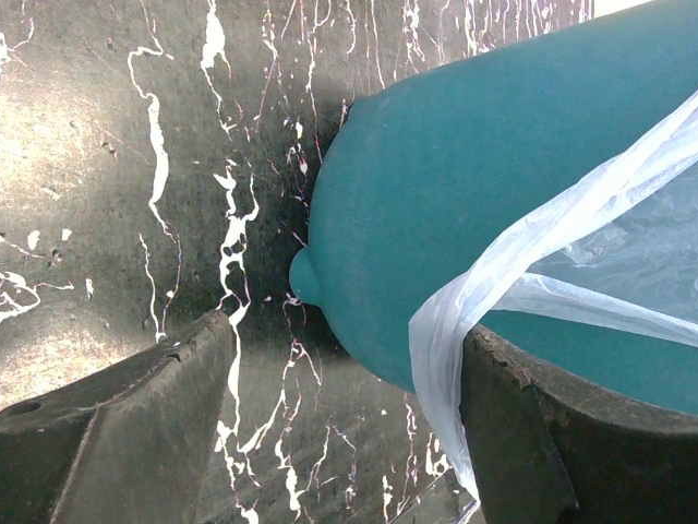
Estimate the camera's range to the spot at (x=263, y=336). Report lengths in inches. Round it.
11 inches
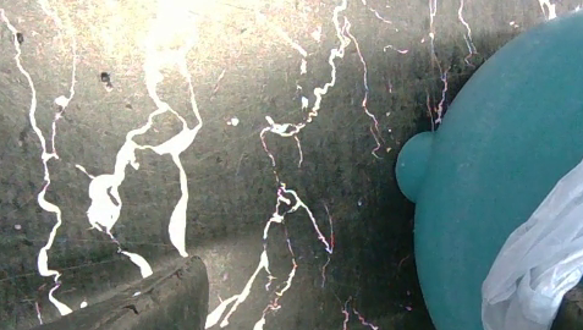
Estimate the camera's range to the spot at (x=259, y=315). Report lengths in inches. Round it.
9 inches
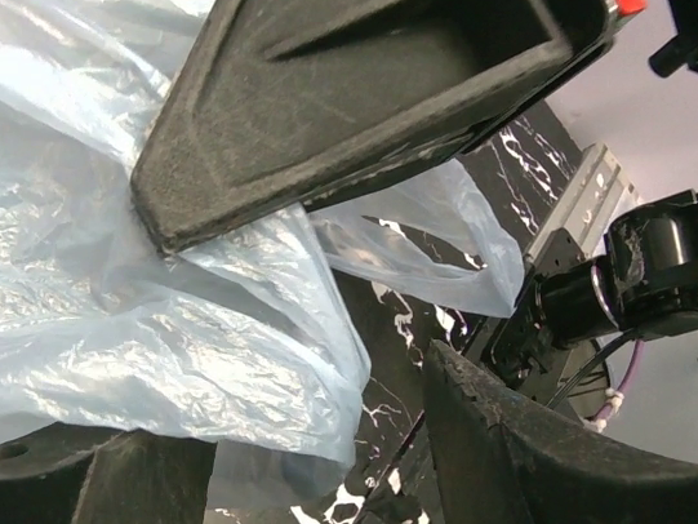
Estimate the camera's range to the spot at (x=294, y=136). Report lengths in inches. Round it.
4 inches
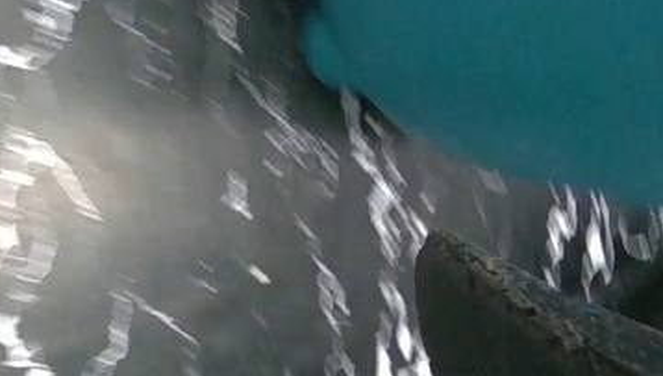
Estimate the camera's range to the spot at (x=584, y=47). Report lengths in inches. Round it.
9 inches
